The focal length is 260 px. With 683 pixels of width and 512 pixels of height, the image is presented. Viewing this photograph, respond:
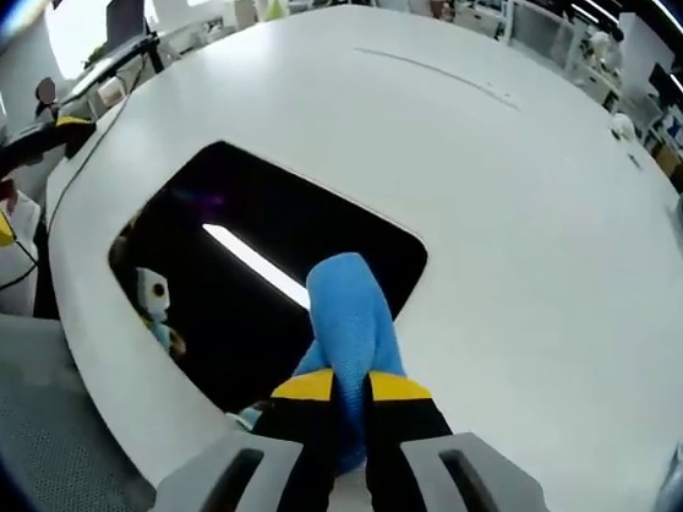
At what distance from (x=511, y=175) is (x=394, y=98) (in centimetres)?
15.4

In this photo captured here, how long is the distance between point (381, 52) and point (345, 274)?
41.7cm

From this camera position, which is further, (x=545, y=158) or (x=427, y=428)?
(x=545, y=158)

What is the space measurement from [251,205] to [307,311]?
90mm

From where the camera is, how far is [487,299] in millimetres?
148

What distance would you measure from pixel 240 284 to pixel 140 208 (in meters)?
0.142

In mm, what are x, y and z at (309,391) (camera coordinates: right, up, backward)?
(-12, -49, -84)

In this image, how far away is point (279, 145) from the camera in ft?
0.698

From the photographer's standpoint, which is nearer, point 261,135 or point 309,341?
point 309,341

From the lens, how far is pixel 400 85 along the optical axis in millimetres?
272

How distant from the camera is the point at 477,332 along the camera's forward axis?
0.455 ft

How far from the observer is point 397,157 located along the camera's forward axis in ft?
0.670

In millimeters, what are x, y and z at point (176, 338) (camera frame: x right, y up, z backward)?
(-104, -52, -134)

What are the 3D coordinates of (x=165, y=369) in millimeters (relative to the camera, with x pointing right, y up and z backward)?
(-113, -74, -127)

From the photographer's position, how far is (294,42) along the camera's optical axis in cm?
37.8

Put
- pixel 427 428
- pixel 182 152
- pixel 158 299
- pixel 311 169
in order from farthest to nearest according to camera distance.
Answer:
pixel 182 152
pixel 311 169
pixel 158 299
pixel 427 428

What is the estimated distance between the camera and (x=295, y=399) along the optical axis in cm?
7.8

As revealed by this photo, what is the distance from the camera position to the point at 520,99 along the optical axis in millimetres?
291

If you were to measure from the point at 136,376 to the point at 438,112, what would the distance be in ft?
1.216

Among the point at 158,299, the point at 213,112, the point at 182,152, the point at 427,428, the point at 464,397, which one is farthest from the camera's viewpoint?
the point at 213,112

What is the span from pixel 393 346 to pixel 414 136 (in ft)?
0.624

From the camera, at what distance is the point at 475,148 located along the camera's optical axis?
0.215m

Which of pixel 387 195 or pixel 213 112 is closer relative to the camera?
pixel 387 195
